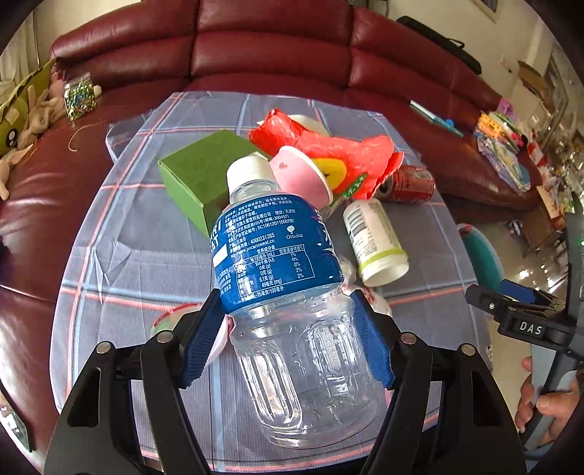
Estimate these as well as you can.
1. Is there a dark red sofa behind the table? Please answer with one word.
Yes
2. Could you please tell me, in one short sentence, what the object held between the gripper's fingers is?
It is a clear plastic bottle with a blue label and a white cap.
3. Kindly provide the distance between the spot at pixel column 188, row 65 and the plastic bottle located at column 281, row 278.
1040 mm
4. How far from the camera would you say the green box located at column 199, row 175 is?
202 mm
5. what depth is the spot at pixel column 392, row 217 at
299 mm
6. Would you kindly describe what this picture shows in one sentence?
A black gripper with blue pads holds a clear bottle above a table covered with a plaid cloth and assorted items, with a dark red sofa curving around it and a person's hand visible at the right.
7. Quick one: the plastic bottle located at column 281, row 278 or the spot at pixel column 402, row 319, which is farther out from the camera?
The spot at pixel column 402, row 319
